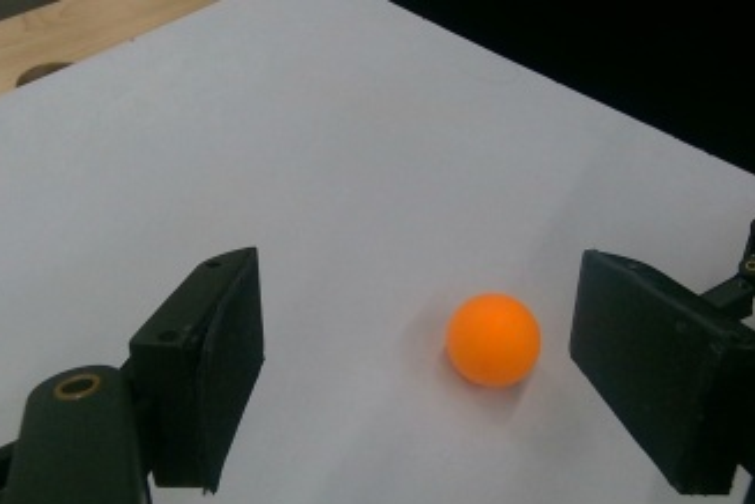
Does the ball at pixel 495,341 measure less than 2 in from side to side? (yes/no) Yes
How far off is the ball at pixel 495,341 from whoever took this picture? 202 mm
